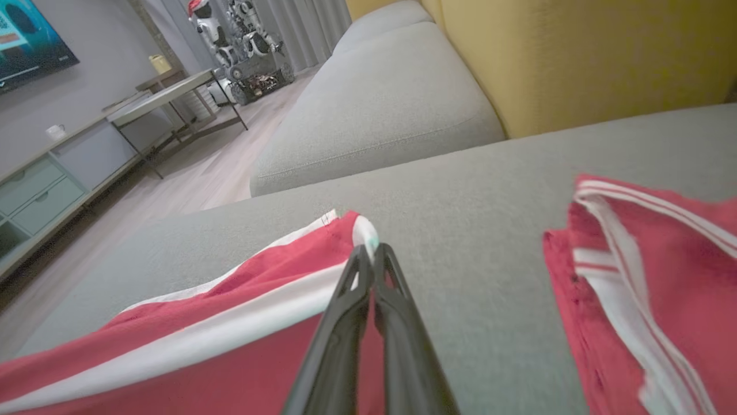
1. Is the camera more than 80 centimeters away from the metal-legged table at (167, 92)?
Yes
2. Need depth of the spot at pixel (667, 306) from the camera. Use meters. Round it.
0.14 meters
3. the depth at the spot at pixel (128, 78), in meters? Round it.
2.52 meters
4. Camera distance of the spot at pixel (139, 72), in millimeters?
2634 millimeters
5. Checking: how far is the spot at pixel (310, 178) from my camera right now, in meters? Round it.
0.60 meters
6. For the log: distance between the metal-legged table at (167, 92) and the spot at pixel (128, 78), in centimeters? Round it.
122 centimeters
